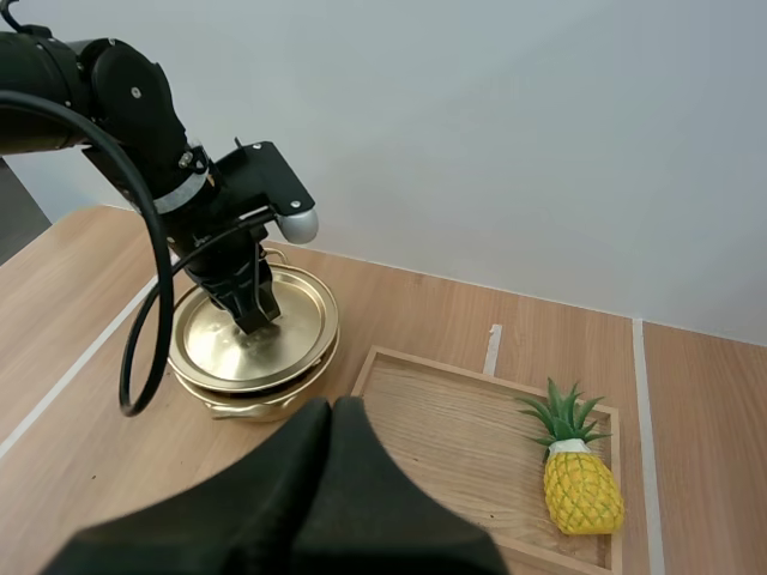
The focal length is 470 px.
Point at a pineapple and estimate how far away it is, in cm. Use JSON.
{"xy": [584, 502], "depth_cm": 36.1}
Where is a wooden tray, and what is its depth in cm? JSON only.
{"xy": [451, 425], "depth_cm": 46.4}
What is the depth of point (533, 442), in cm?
45.2
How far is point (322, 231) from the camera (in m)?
0.62
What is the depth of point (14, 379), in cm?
50.7
